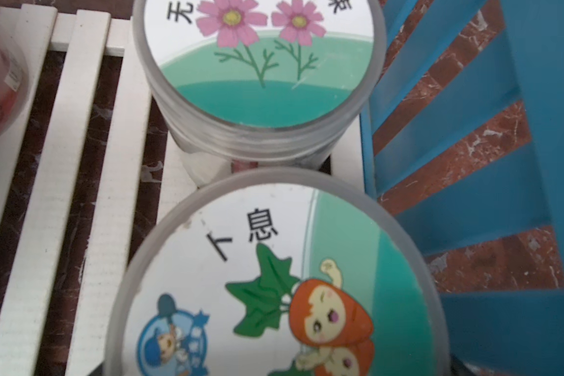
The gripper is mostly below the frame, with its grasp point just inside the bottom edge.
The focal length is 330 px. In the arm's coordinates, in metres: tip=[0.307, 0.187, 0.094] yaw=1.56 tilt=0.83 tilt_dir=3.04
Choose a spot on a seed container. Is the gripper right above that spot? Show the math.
Seed container: at (273, 327)
Where the gripper would land: (281, 365)
Error right in the picture ≈ -0.004 m
Error up in the picture ≈ 0.011 m
Picture right, in the arm's axes = (cos(yaw), sin(yaw)) = (cos(1.56), sin(1.56)) = (0.011, 1.000)
Picture up, in the arm's axes = (-sin(yaw), cos(yaw)) = (-1.000, 0.011)
Move = error right × picture right + error up × picture up = -0.004 × (0.011, 1.000) + 0.011 × (-1.000, 0.011) = (-0.011, -0.004) m
New position = tip + move = (0.307, 0.187) + (-0.011, -0.004) = (0.296, 0.183) m
Distance to move = √((-0.011)² + (-0.004)²) = 0.012 m
Lined up (within 0.02 m)? 0.012 < 0.02, so yes
